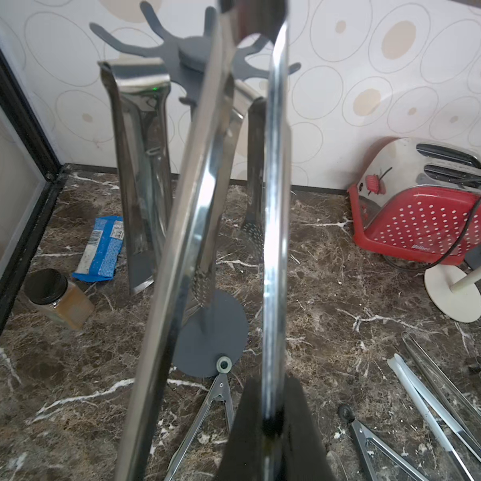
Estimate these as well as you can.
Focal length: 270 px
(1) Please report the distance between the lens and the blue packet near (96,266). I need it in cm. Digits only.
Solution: 46.2
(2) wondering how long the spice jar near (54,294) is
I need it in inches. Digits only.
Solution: 3.9
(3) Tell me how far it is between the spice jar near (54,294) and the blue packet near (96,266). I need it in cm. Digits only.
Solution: 12.1
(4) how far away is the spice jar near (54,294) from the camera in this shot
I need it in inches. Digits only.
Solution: 13.6
